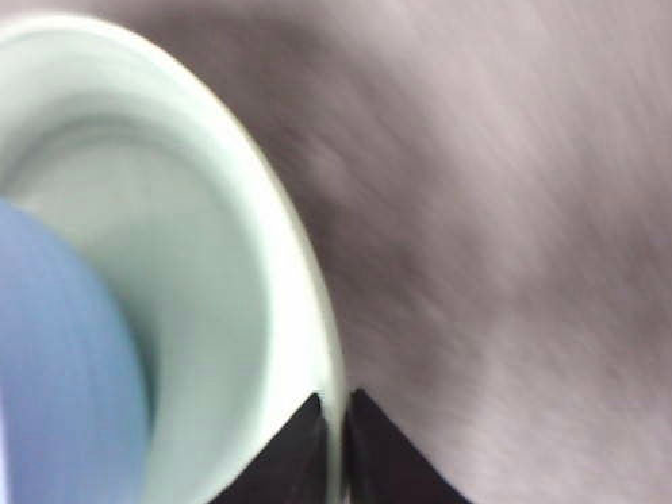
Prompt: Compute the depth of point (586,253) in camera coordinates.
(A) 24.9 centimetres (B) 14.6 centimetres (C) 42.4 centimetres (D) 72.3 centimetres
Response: (B)

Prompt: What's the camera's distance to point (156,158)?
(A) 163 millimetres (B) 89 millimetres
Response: (A)

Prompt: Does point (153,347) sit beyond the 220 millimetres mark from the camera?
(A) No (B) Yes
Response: (A)

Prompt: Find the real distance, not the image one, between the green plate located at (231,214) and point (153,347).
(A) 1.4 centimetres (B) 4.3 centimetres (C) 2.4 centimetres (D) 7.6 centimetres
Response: (B)

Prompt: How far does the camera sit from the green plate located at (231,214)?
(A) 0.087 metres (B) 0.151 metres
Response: (B)

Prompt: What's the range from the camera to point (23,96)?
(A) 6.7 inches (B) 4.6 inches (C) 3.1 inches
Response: (A)

